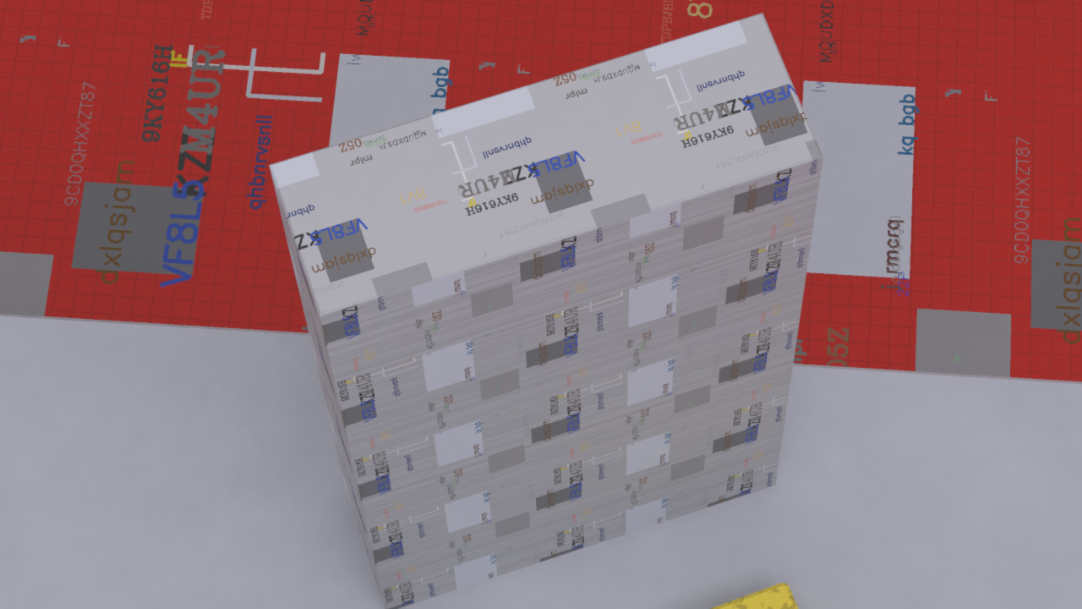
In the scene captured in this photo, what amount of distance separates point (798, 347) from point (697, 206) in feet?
4.014

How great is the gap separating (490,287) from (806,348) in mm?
1230

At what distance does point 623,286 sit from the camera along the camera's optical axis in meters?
1.043

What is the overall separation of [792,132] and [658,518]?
31.8cm

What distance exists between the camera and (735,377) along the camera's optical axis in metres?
1.160

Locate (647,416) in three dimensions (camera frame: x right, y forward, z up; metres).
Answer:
(0.042, 1.167, -0.044)

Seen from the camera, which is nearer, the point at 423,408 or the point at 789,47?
the point at 423,408

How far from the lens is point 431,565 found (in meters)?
1.239

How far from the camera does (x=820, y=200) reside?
7.433 ft

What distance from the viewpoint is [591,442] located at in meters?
1.172

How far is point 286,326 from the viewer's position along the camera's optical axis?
2.233m

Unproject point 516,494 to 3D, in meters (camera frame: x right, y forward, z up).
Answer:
(-0.010, 1.196, -0.076)

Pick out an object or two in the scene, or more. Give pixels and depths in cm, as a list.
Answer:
- box [559, 305]: 104.0 cm

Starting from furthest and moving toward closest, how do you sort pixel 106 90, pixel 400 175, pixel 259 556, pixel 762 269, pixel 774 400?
pixel 106 90, pixel 259 556, pixel 774 400, pixel 762 269, pixel 400 175

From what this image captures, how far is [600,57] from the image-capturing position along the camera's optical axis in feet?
7.608

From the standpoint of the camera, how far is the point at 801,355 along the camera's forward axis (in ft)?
7.266

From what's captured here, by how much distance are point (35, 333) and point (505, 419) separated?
11.90 inches

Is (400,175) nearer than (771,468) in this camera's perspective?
Yes
